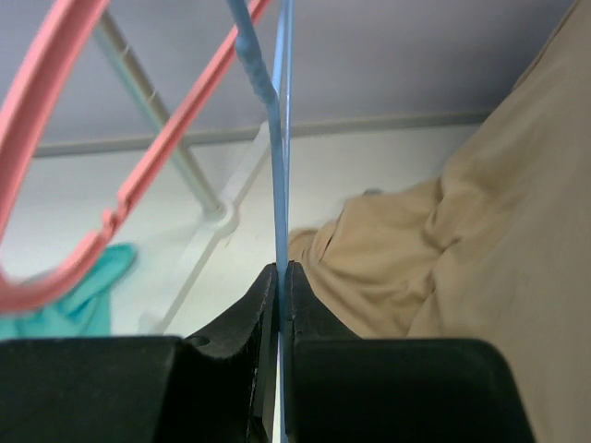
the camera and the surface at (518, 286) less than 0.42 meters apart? yes
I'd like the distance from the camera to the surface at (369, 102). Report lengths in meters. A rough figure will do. approximately 0.60 meters
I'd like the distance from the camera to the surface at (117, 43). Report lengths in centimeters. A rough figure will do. approximately 28 centimeters
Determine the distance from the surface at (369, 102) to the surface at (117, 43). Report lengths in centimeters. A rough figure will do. approximately 41 centimeters
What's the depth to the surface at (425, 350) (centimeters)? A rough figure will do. approximately 3 centimeters
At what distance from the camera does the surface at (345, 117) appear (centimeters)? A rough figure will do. approximately 62 centimeters
